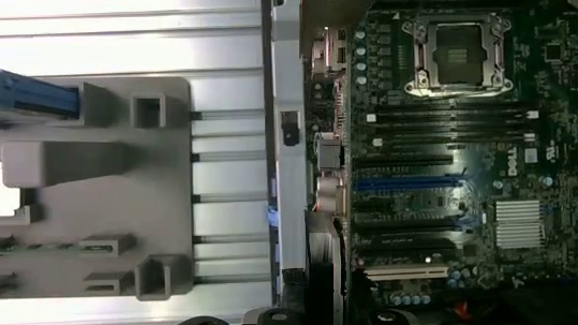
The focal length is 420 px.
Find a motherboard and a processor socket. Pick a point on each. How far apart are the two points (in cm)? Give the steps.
Motherboard: pixel (469, 120), depth ≈ 39.2 cm
Processor socket: pixel (459, 47), depth ≈ 38.8 cm
Gap in the image plane ≈ 6.8 cm
Depth gap = 39.2 - 38.8 = 0.4 cm
Total distance = √(gap in the image plane² + depth gap²) = √(6.8² + 0.4²) = 6.8 cm
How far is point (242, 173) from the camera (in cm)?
41.0
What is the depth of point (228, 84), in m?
0.407
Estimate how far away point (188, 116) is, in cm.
40.3
